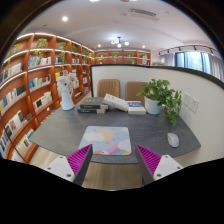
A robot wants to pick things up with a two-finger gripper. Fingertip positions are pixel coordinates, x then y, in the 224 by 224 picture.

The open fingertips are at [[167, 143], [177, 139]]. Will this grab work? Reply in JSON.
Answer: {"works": true}

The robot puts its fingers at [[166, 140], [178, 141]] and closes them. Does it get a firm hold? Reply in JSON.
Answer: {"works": true}

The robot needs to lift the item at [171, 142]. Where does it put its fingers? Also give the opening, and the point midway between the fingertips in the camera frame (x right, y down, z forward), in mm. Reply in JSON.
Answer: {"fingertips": [[167, 143], [179, 142]], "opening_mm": 89, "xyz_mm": [337, 171, 364]}

